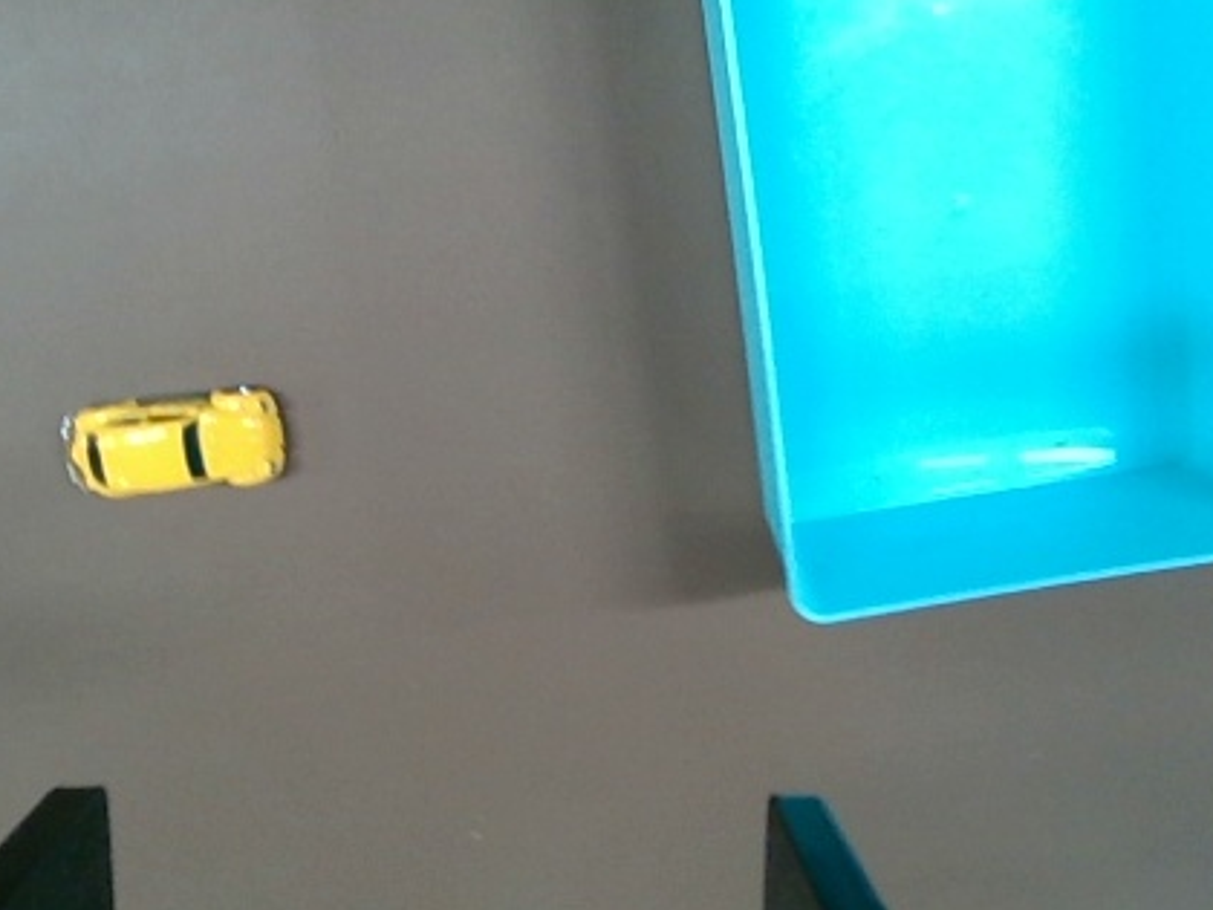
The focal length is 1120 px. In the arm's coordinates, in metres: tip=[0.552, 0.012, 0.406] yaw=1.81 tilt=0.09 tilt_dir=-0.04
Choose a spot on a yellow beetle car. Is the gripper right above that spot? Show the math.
Yellow beetle car: at (166, 443)
Where the gripper would land: (513, 369)
Offset right in the picture ≈ -0.169 m
Offset up in the picture ≈ -0.029 m
Picture right, in the arm's axes = (cos(yaw), sin(yaw)) = (cos(1.81), sin(1.81)) = (-0.237, 0.972)
Picture up, in the arm's axes = (-sin(yaw), cos(yaw)) = (-0.972, -0.237)
Move = offset right × picture right + offset up × picture up = -0.169 × (-0.237, 0.972) + (-0.029) × (-0.972, -0.237) = (0.068, -0.157) m
Target = tip + move = (0.552, 0.012) + (0.068, -0.157) = (0.620, -0.145) m
Distance to move = √(0.068² + (-0.157)²) = 0.171 m
Lined up (within 0.02 m)? 0.171 ≥ 0.02, so no
